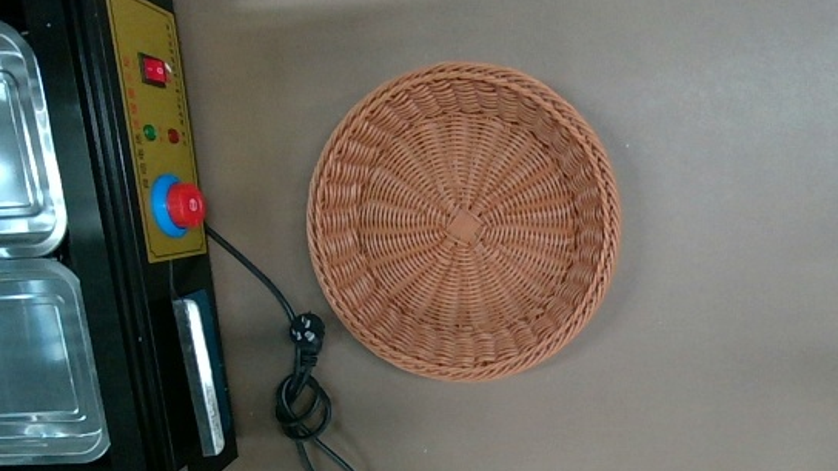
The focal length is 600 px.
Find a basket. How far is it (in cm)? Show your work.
Position in the image: (464, 203)
Edge pixels: (464, 63), (464, 379)
Span in pixels = 379 - 63 = 316 px
Actual span: about 29.0 cm
Distance from the camera = focal length * actual span / span in pixels = 600 * 29.0 / 316 = 55.1 cm
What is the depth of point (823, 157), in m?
0.574
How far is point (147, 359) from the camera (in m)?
0.522
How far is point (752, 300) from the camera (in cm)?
60.6
